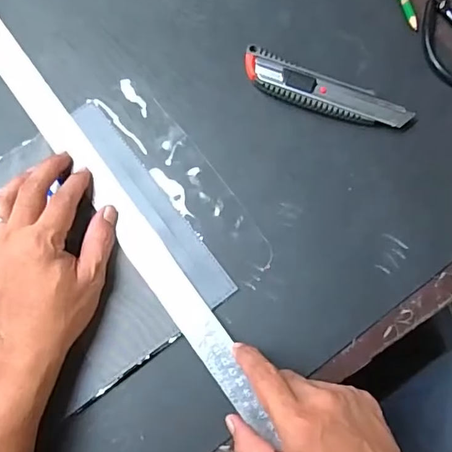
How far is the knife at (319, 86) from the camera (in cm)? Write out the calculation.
Opposite edges: (244, 62), (407, 126)
Real span across the line of sight ≈ 15.8 cm
Apparent span = √((407 - 244)² + (126 - 62)²) = 175 px
Focal length ≈ 490 px
Distance from the camera = focal length × real span / apparent span = 490 × 15.8 / 175 = 44.2 cm
